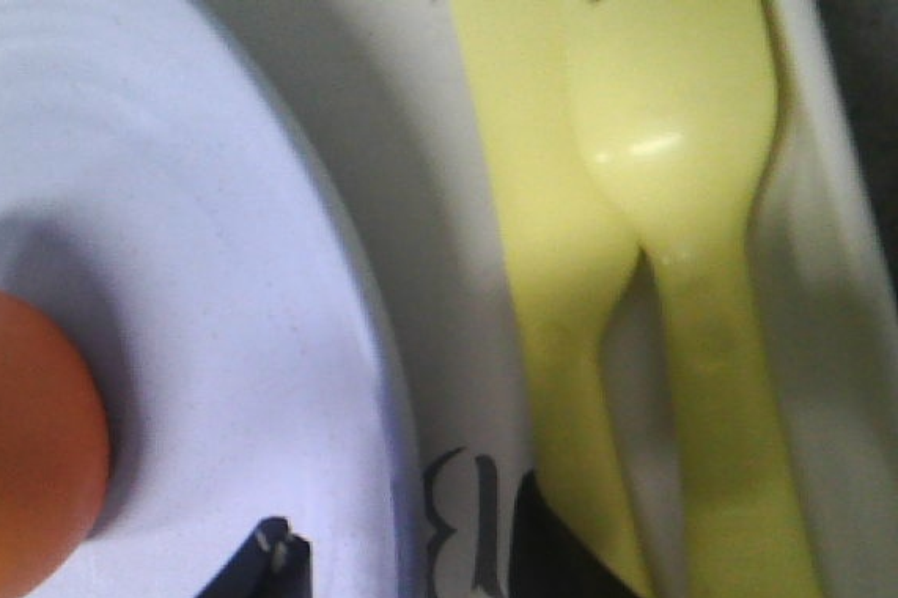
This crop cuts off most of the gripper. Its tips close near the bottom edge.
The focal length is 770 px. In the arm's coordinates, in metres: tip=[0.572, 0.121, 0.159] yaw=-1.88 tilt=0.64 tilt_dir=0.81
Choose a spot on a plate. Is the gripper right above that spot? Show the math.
Plate: pixel (99, 164)
Where the gripper would land: (472, 536)
Gap right in the picture ≈ -0.081 m
Gap up in the picture ≈ 0.070 m
Picture right, in the arm's axes = (cos(yaw), sin(yaw)) = (cos(-1.88), sin(-1.88)) = (-0.304, -0.953)
Picture up, in the arm's axes = (-sin(yaw), cos(yaw)) = (0.953, -0.304)
Move = gap right * picture right + gap up * picture up = -0.081 * (-0.304, -0.953) + 0.070 * (0.953, -0.304) = (0.091, 0.056) m
New position = tip + move = (0.572, 0.121) + (0.091, 0.056) = (0.663, 0.177) m
Distance to move = sqrt(0.091^2 + 0.056^2) = 0.107 m
Lined up (within 0.02 m)? 0.107 >= 0.02, so no
